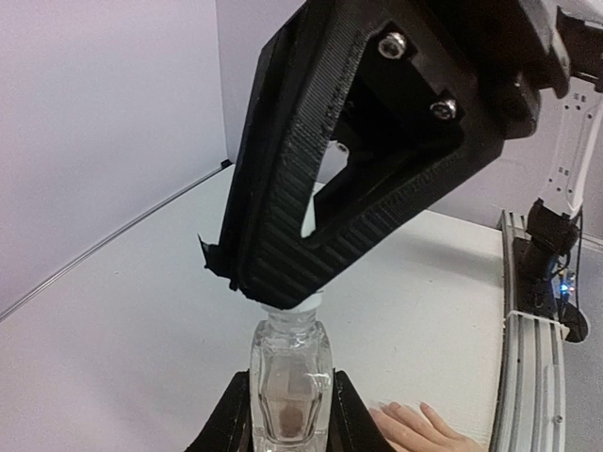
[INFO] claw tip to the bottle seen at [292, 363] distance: 18 millimetres
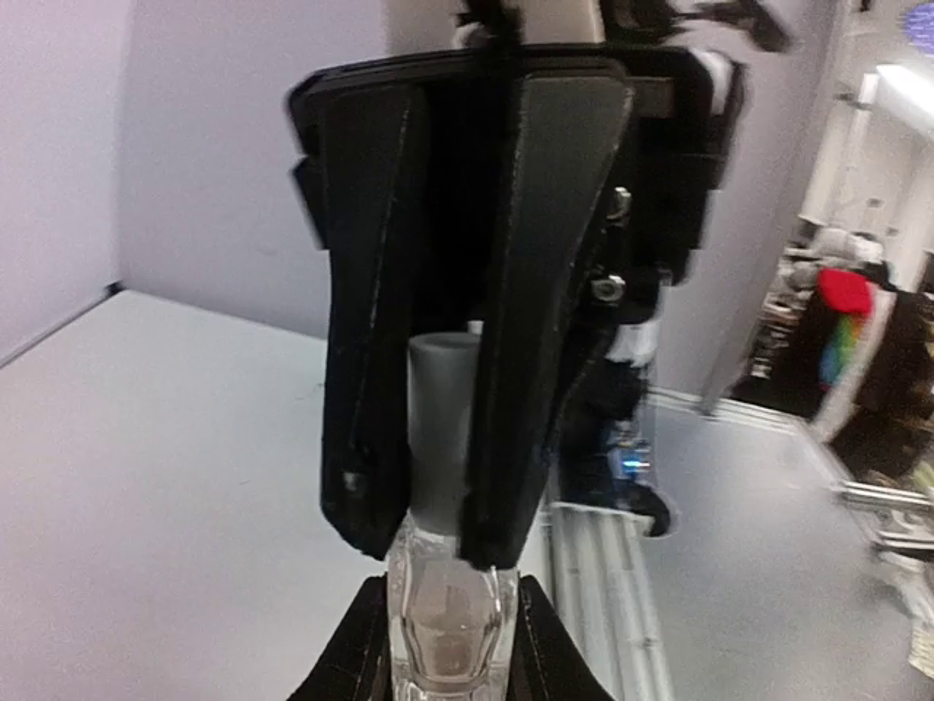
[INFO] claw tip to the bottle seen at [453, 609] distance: 20 millimetres
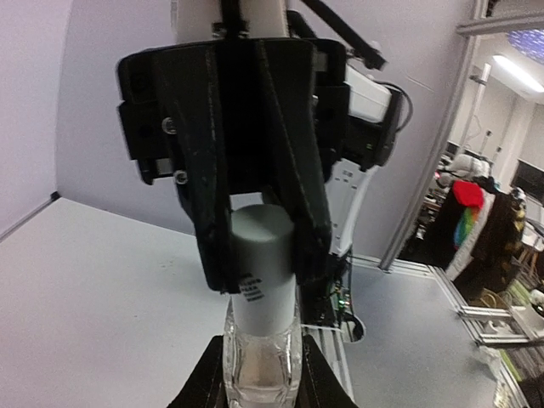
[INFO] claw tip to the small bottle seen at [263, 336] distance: 25 millimetres
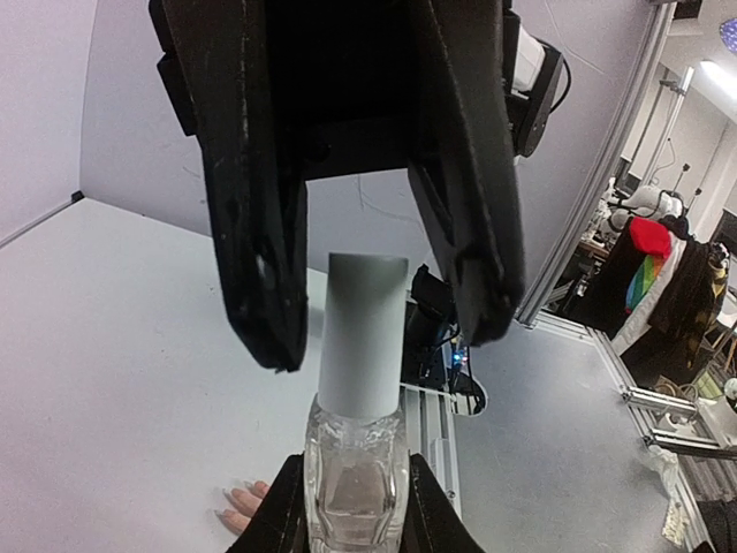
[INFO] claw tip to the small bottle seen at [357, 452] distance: 29 millimetres
